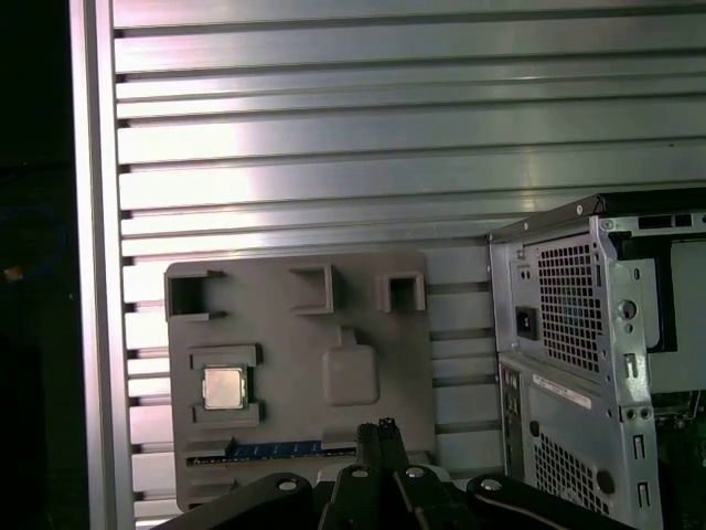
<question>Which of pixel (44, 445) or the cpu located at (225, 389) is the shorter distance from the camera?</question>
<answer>The nearer one is the cpu located at (225, 389).</answer>
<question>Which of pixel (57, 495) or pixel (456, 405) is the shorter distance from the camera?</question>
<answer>The nearer one is pixel (456, 405).</answer>
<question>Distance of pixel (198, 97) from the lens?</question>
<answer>Looks like 38.0cm.</answer>
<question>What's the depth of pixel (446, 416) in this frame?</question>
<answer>It's about 37.5cm away.</answer>
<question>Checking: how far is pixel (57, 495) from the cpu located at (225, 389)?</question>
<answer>Best guess: 120.3cm.</answer>
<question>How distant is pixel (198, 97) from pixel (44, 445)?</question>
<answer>I get 124.6cm.</answer>
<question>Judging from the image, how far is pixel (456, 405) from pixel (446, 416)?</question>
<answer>About 1.3cm.</answer>
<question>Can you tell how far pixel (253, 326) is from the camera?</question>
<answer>Approximately 36.7cm.</answer>
